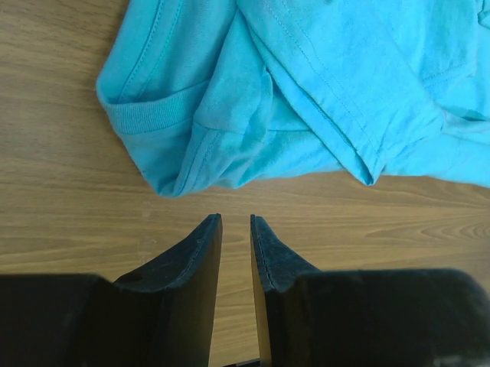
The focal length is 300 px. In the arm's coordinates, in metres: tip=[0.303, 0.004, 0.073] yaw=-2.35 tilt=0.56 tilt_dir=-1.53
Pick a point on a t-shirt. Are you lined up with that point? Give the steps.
T-shirt: pixel (228, 93)
Where the gripper would land: (211, 186)
Error right in the image ≈ 0.012 m
Error up in the image ≈ 0.054 m
Image right, in the arm's axes = (cos(yaw), sin(yaw)) = (cos(-2.35), sin(-2.35)) = (-0.703, -0.711)
Image up, in the arm's axes = (-sin(yaw), cos(yaw)) = (0.711, -0.703)
Move = error right · image right + error up · image up = 0.012 · (-0.703, -0.711) + 0.054 · (0.711, -0.703) = (0.030, -0.046) m
New position = tip + move = (0.303, 0.004) + (0.030, -0.046) = (0.333, -0.042) m
Length of the move = √(0.030² + (-0.046)²) = 0.055 m
Lined up (within 0.02 m)? 0.055 ≥ 0.02, so no
